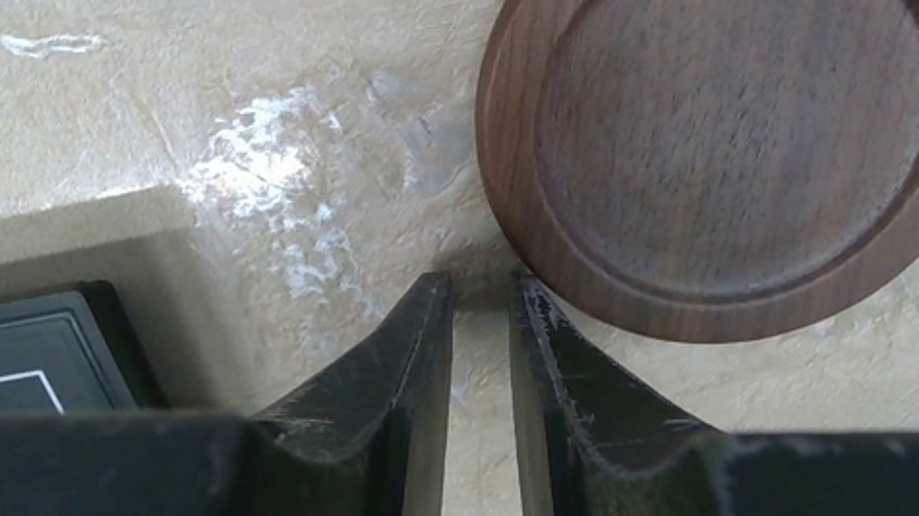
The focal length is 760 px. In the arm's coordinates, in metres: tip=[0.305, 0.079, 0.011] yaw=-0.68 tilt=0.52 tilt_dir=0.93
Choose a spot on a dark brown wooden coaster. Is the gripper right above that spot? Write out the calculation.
Dark brown wooden coaster: pixel (745, 66)
Going straight down, the gripper lands at: (480, 286)
Offset right in the image ≈ 0.045 m
Offset up in the image ≈ 0.045 m
Image right, in the arm's axes = (cos(yaw), sin(yaw)) = (cos(-0.68), sin(-0.68)) = (0.778, -0.629)
Image up, in the arm's axes = (-sin(yaw), cos(yaw)) = (0.629, 0.778)
Move = offset right * image right + offset up * image up = 0.045 * (0.778, -0.629) + 0.045 * (0.629, 0.778) = (0.063, 0.007) m
New position = tip + move = (0.305, 0.079) + (0.063, 0.007) = (0.368, 0.086) m
Length of the move = sqrt(0.063^2 + 0.007^2) = 0.063 m
Lined up (within 0.02 m)? 0.063 >= 0.02, so no
